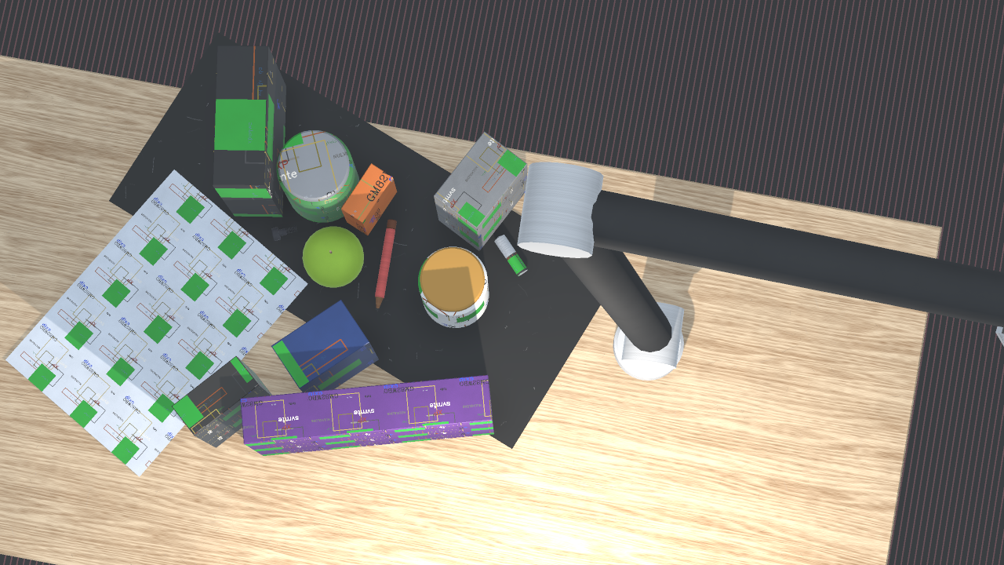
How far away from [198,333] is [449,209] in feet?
1.156

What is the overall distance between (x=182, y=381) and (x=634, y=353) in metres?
0.538

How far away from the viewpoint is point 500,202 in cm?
260.5

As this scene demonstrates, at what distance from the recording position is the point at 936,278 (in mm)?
1975

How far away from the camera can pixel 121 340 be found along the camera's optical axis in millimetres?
2727

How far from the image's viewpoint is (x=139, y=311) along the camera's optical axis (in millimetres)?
2732

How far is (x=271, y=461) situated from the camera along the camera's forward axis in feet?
8.886

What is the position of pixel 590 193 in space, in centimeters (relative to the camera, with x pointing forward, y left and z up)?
(188.9, -7.1, 7.2)

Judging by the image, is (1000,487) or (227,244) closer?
(227,244)

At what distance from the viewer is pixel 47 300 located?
2.737m

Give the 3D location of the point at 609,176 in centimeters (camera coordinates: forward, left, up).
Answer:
(275.3, -12.7, 12.4)

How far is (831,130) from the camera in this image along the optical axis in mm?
3565

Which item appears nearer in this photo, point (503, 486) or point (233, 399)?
point (233, 399)

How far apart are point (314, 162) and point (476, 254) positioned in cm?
24.2

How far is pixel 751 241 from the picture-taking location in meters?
1.929

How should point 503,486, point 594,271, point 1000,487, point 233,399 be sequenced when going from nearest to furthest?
point 594,271 < point 233,399 < point 503,486 < point 1000,487

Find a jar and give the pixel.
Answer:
[317, 175]

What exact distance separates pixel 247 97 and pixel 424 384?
1.220 feet
